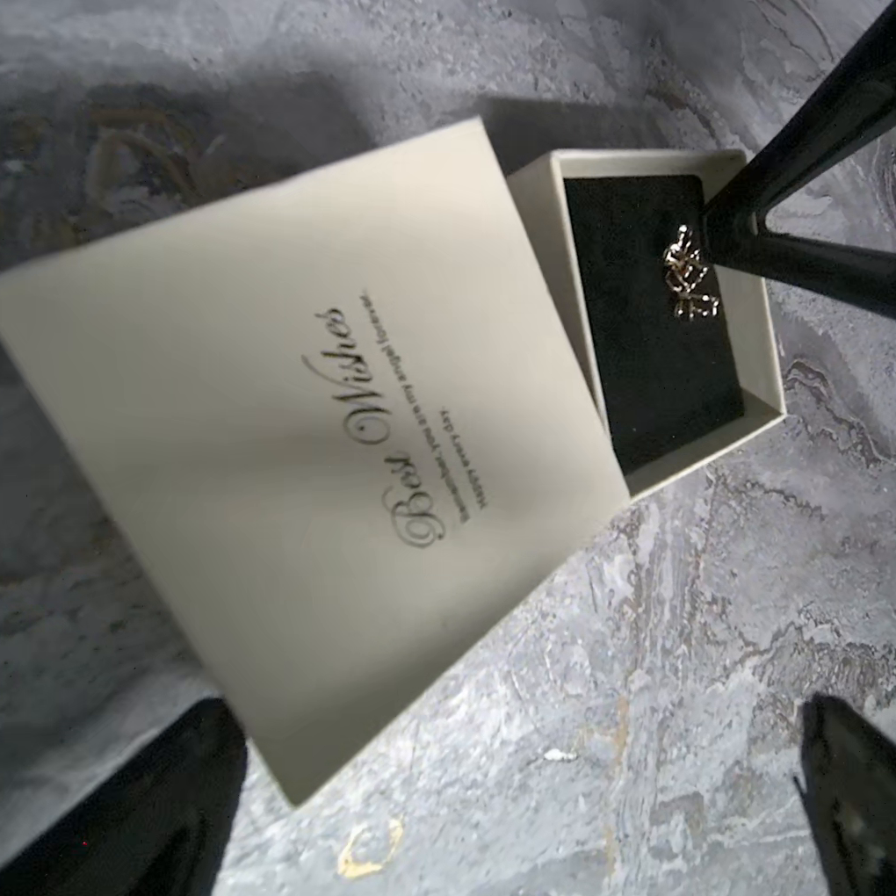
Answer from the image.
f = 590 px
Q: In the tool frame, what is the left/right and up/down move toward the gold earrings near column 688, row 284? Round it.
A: 5 centimetres right, 4 centimetres up
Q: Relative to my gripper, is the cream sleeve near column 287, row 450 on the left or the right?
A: left
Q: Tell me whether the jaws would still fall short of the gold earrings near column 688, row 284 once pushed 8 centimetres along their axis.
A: yes
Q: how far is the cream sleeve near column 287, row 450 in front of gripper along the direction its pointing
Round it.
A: about 1 centimetre
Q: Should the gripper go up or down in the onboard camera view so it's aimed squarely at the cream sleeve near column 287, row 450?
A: up
